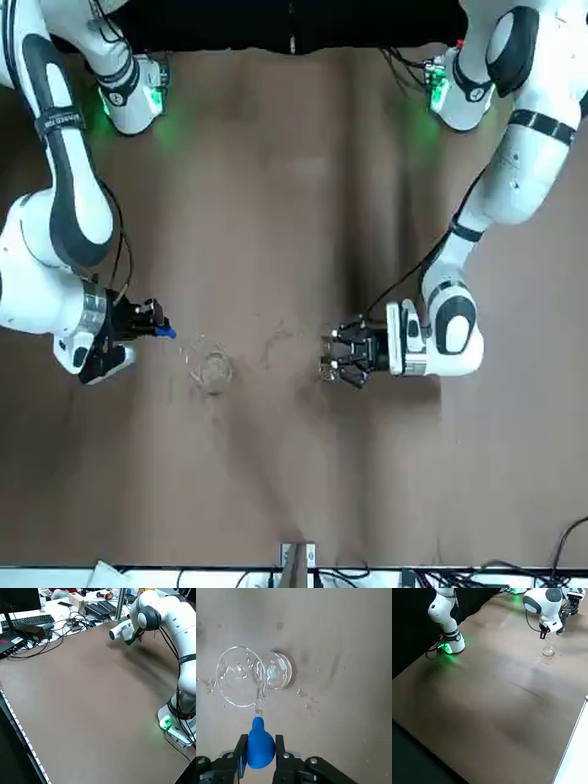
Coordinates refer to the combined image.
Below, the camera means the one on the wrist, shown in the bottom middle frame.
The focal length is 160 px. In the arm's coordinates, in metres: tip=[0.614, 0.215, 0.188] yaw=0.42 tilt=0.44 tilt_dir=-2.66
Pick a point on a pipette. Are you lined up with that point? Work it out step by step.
Pipette: pixel (260, 746)
Going straight down, the gripper lands at: (306, 701)
Offset right in the image ≈ 0.010 m, after correcting for the viewing angle (in raw pixels, the point is left of the landing spot)
Offset up in the image ≈ 0.008 m, after correcting for the viewing angle (in raw pixels, the point is below the landing spot)
Image right, in the arm's axes = (cos(yaw), sin(yaw)) = (cos(0.42), sin(0.42)) = (0.913, 0.408)
Image up, in the arm's axes = (-sin(yaw), cos(yaw)) = (-0.408, 0.913)
Move = offset right · image right + offset up · image up = 0.010 · (0.913, 0.408) + 0.008 · (-0.408, 0.913) = (0.006, 0.011) m
Target = tip + move = (0.614, 0.215) + (0.006, 0.011) = (0.620, 0.226) m
Length of the move = √(0.006² + 0.011²) = 0.013 m
Lined up (within 0.02 m)? 0.013 < 0.02, so yes
